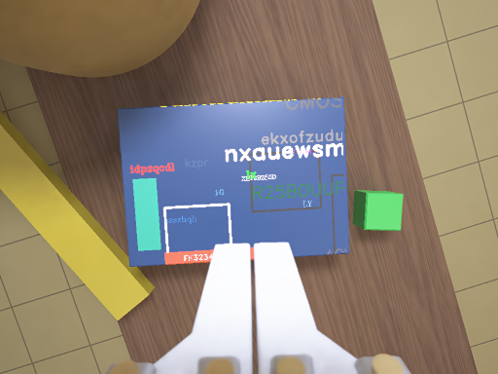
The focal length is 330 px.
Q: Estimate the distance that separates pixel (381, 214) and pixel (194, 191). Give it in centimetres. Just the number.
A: 13
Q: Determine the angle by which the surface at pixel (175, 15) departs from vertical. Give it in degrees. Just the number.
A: 7
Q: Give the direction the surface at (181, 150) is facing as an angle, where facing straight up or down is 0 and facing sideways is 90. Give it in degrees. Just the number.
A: 0
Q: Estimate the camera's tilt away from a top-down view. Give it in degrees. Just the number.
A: 4
